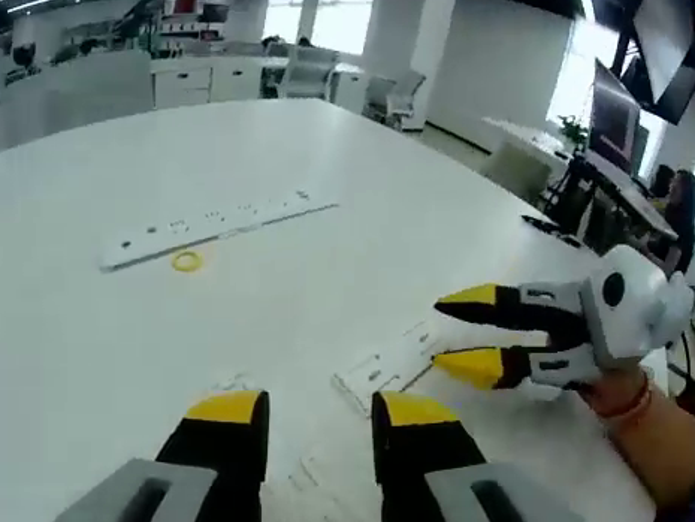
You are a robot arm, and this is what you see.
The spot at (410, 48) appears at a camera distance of 3.084 m.
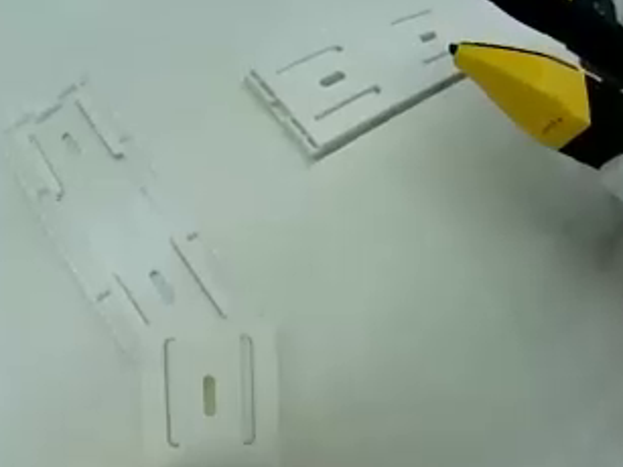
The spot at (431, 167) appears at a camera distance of 0.145 m.
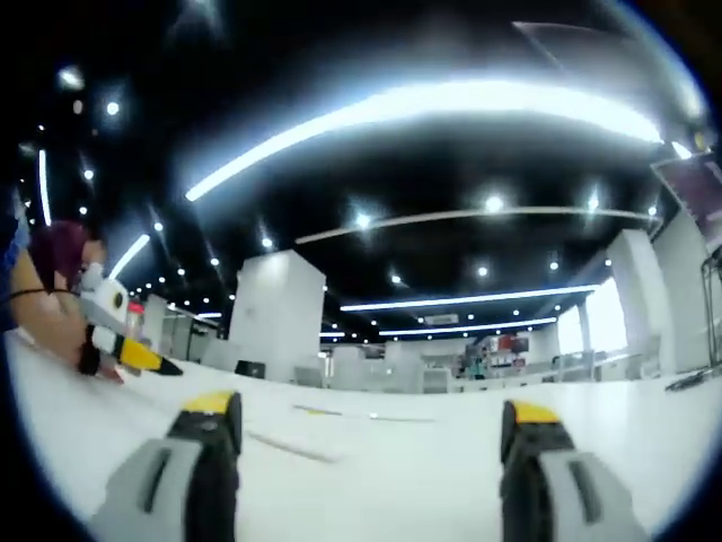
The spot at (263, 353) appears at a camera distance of 2.817 m.
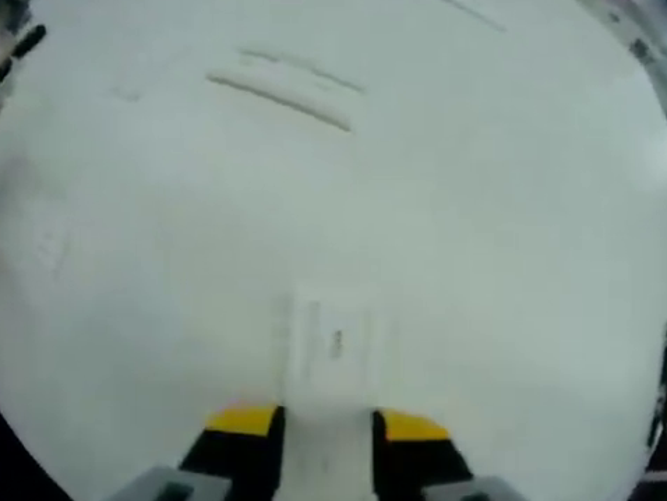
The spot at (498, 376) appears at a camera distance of 0.101 m.
